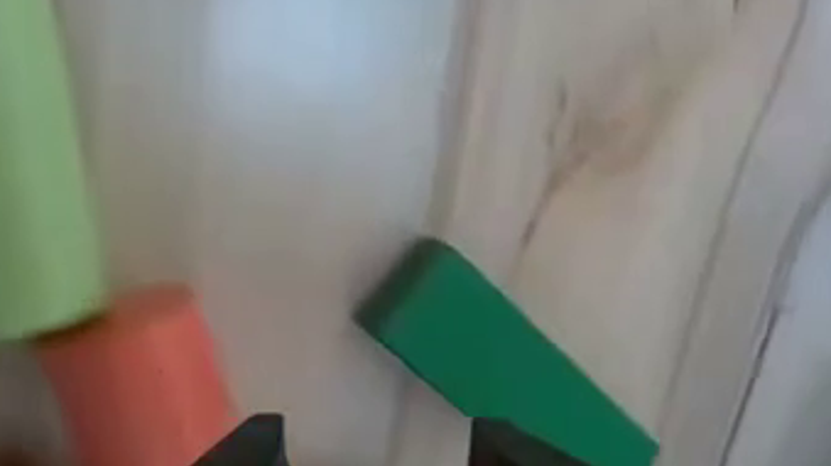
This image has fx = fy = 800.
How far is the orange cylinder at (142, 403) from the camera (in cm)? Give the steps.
Physical span ≈ 3.0 cm
Opposite edges: (65, 429), (223, 377)
Span in the image = sqrt((223 - 65)^2 + (429 - 377)^2) = 166 px
Distance from the camera = focal length * physical span / span in the image = 800 * 3.0 / 166 = 14.5 cm
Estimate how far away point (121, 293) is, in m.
0.155
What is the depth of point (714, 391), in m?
0.197
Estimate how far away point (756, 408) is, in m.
0.201
